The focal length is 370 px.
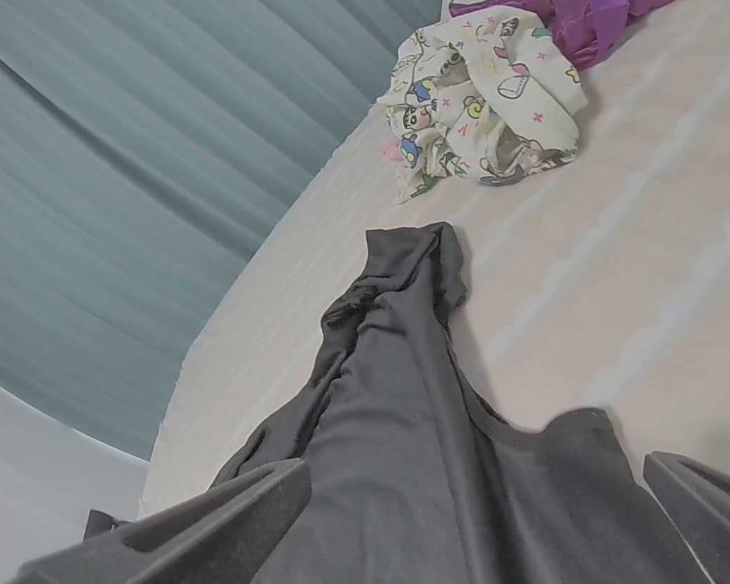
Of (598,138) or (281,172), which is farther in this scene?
(281,172)

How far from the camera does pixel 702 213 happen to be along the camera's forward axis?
13.7 centimetres

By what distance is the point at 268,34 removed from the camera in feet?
4.30

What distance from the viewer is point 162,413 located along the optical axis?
2.15 metres

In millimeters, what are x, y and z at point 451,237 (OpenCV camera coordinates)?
(74, -47, 309)

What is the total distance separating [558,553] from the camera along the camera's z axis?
0.392ft

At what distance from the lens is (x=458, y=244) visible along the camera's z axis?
303mm

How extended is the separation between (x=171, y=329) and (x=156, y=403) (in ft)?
1.84

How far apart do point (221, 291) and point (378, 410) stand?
5.596 ft

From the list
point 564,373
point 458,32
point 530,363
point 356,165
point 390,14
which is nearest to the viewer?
point 564,373

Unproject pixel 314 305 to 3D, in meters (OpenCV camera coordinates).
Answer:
(-0.073, 0.020, 0.541)

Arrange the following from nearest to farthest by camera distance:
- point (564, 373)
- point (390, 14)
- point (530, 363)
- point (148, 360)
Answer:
point (564, 373), point (530, 363), point (390, 14), point (148, 360)

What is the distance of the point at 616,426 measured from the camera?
0.13 metres

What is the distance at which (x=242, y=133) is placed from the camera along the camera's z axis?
1496mm

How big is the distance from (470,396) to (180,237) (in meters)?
1.74

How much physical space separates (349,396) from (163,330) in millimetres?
1895

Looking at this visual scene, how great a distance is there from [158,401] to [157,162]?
1368 millimetres

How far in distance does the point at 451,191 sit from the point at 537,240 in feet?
0.54

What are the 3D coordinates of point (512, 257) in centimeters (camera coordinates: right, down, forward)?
(10.6, -2.5, 25.0)

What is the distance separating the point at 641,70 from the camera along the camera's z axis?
228 millimetres

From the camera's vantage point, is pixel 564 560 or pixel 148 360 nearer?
pixel 564 560

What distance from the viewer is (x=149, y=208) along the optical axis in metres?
1.58

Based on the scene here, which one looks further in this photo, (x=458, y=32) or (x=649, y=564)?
(x=458, y=32)
